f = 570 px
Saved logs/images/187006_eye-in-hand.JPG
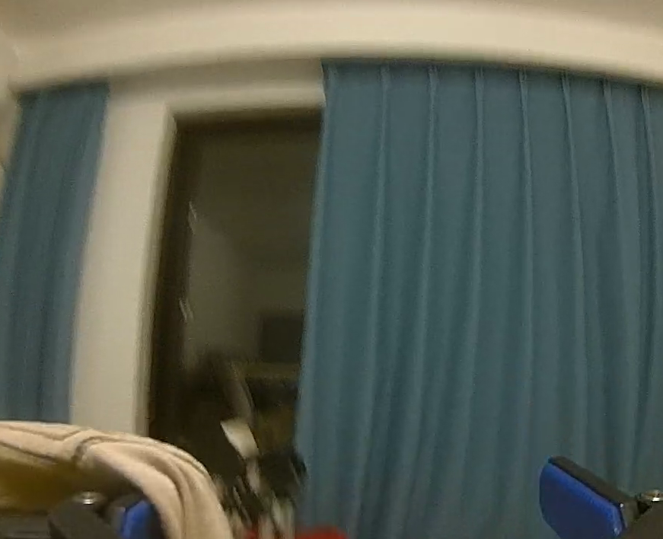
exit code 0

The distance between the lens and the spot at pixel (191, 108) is 219 centimetres.
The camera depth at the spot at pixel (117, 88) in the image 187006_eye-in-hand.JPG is 220 centimetres.
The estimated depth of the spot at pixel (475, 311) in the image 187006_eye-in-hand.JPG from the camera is 180 centimetres.
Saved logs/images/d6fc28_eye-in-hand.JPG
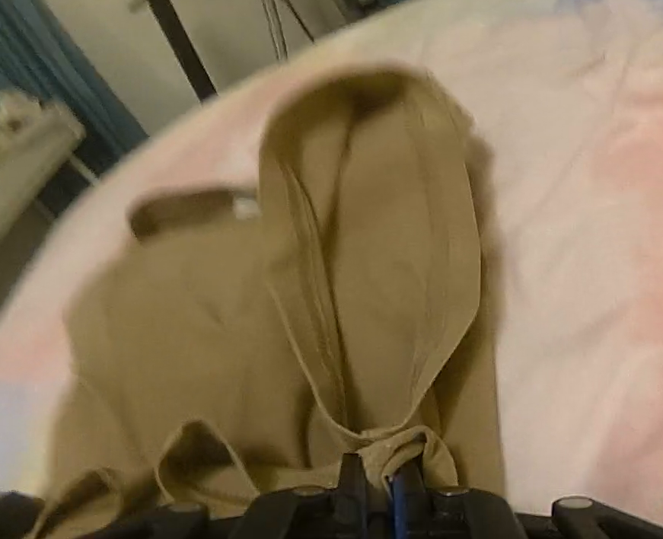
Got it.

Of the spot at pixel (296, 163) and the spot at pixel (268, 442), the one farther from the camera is the spot at pixel (296, 163).
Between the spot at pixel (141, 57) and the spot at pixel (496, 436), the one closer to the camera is the spot at pixel (496, 436).
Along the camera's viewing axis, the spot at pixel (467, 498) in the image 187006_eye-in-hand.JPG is 169 centimetres out.
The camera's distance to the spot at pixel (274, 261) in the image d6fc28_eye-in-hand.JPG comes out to 20 centimetres.
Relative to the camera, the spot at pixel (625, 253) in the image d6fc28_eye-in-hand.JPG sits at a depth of 19 centimetres.
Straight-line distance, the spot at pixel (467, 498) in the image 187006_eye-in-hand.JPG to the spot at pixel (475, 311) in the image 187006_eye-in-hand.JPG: 61 centimetres.
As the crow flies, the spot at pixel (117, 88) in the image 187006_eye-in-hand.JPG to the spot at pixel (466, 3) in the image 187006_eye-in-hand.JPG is 144 centimetres.
